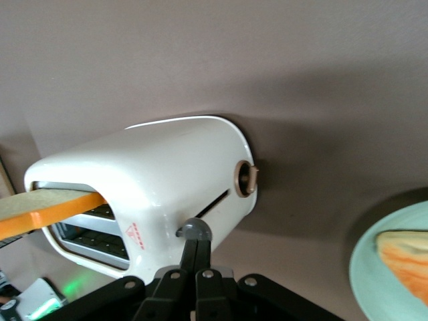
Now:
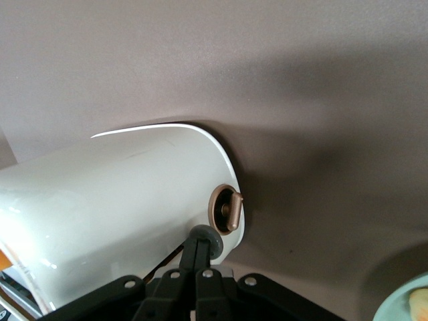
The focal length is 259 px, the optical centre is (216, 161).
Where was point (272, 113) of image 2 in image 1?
[280, 108]
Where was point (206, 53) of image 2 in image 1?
[231, 62]
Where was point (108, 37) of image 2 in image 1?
[147, 47]
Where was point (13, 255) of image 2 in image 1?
[119, 192]
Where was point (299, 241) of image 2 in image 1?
[299, 207]
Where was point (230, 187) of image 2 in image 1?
[247, 162]
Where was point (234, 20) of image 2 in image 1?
[253, 40]
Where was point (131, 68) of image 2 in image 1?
[166, 72]
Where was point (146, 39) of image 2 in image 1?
[180, 50]
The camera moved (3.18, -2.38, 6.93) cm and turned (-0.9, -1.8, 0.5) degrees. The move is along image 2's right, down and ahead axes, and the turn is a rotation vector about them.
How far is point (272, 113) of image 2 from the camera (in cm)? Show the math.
In image 1: (280, 108)
Lens distortion: small
With the camera's turn undone = (280, 108) rotated by (0.9, 1.8, -0.5) degrees = (288, 103)
Shift in x = 288 - 272 = 16 px
Pixels from centre = 288 - 216 = 72 px
Depth = (focal length * move right - pixels from centre * move ahead) / shift = (259 * 3.18 - 72 * 6.93) / 16 = (823.62 - 498.96) / 16 = 324.66 / 16 = 20.3 cm
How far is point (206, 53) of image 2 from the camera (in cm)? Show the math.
In image 1: (231, 62)
Lens distortion: small
With the camera's turn undone = (231, 62) rotated by (0.9, 1.8, -0.5) degrees = (238, 57)
Shift in x = 238 - 206 = 32 px
Pixels from centre = 238 - 216 = 22 px
Depth = (focal length * move right - pixels from centre * move ahead) / shift = (259 * 3.18 - 22 * 6.93) / 32 = (823.62 - 152.46) / 32 = 671.16 / 32 = 21.0 cm
